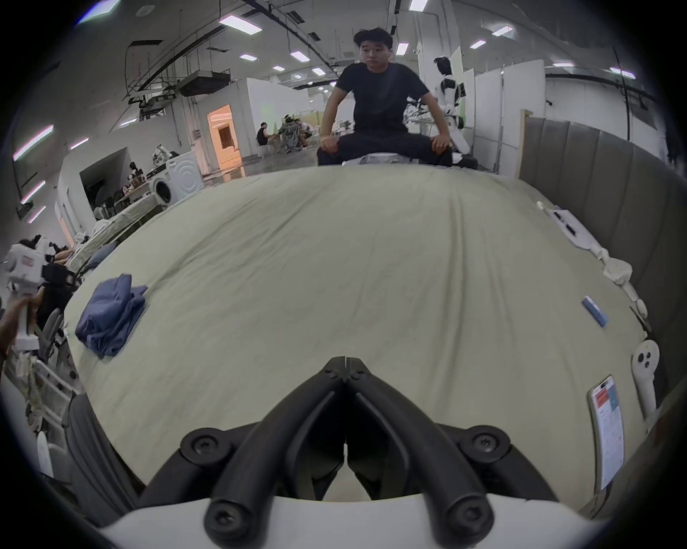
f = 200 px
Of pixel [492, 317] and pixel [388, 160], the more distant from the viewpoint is pixel [388, 160].
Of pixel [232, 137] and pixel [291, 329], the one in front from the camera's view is pixel [291, 329].
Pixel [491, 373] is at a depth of 14.9 cm.
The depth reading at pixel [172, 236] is 49.5 cm.
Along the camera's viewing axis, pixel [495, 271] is 25.1 cm out.
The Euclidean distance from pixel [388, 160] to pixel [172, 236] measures 126.1 cm.
